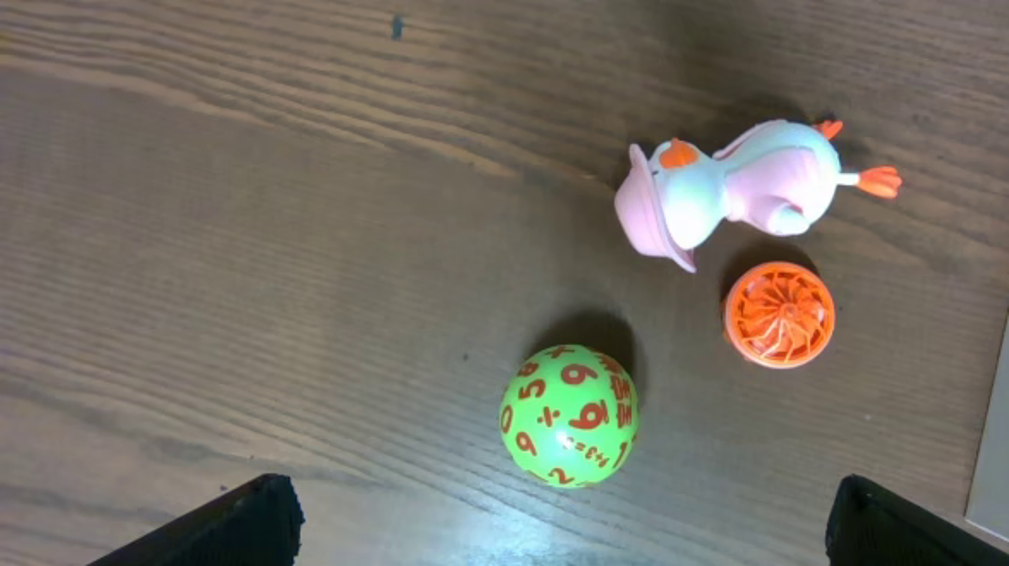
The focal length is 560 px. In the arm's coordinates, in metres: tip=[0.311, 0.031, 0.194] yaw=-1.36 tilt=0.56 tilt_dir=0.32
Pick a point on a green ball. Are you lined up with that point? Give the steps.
Green ball: at (570, 414)
Where the gripper would land: (572, 421)
Offset right in the picture ≈ 0.000 m
Offset up in the picture ≈ 0.003 m
Picture right, in the arm's axes = (cos(yaw), sin(yaw)) = (cos(-1.36), sin(-1.36)) = (0.209, -0.978)
Picture up, in the arm's axes = (-sin(yaw), cos(yaw)) = (0.978, 0.209)
Move = offset right · picture right + offset up · picture up = 0.000 · (0.209, -0.978) + 0.003 · (0.978, 0.209) = (0.003, 0.001) m
Target = tip + move = (0.311, 0.031) + (0.003, 0.001) = (0.314, 0.032) m
Length of the move = √(0.003² + 0.001²) = 0.003 m
Lined up (within 0.02 m)? 0.003 < 0.02, so yes
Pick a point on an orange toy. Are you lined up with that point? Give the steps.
Orange toy: at (779, 306)
Where the gripper would land: (572, 421)
Offset right in the picture ≈ 0.099 m
Offset up in the picture ≈ 0.053 m
Picture right, in the arm's axes = (cos(yaw), sin(yaw)) = (cos(-1.36), sin(-1.36)) = (0.209, -0.978)
Picture up, in the arm's axes = (-sin(yaw), cos(yaw)) = (0.978, 0.209)
Move = offset right · picture right + offset up · picture up = 0.099 · (0.209, -0.978) + 0.053 · (0.978, 0.209) = (0.073, -0.086) m
Target = tip + move = (0.311, 0.031) + (0.073, -0.086) = (0.384, -0.055) m
Length of the move = √(0.073² + (-0.086)²) = 0.113 m
Lined up (within 0.02 m)? 0.113 ≥ 0.02, so no
